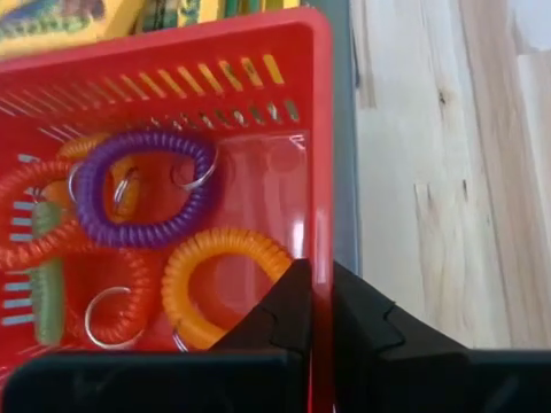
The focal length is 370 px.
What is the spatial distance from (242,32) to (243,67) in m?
0.016

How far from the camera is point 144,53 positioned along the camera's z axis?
123 millimetres

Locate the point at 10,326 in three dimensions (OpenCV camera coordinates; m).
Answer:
(-0.122, 0.056, 0.172)

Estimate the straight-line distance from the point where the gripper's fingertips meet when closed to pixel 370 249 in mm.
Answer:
198

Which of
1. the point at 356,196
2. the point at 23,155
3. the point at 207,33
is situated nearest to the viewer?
the point at 207,33

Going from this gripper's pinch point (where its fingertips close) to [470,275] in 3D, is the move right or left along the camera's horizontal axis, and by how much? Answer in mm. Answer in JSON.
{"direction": "right", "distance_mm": 132}

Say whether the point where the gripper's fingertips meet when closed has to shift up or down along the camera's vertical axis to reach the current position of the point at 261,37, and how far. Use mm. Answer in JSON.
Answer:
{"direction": "up", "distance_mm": 72}

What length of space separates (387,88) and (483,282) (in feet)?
0.573

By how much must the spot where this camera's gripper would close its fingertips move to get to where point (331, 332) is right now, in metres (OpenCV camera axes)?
(0.001, 0.009, -0.025)

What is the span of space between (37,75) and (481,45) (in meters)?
0.318

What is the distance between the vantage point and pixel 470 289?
27.0 cm

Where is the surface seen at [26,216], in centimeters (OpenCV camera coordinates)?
(-11.1, 0.4, 16.7)

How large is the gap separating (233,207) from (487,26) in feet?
0.925

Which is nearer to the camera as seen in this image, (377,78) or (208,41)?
(208,41)

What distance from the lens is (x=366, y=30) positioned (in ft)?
1.098

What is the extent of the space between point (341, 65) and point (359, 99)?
3.7cm

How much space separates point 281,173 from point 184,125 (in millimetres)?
48

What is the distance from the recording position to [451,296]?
272mm

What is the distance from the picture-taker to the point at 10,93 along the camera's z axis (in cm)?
14.7

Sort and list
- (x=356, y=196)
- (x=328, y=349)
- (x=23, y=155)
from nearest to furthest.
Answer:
1. (x=328, y=349)
2. (x=23, y=155)
3. (x=356, y=196)

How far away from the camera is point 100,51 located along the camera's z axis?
126mm

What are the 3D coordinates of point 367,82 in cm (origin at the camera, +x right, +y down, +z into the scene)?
(8.1, -10.9, 32.4)

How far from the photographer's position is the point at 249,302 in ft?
0.523

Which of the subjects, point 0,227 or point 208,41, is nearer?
point 208,41

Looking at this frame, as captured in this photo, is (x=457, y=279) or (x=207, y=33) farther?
(x=457, y=279)

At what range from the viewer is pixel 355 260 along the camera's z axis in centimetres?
29.4

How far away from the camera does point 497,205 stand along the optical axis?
276mm
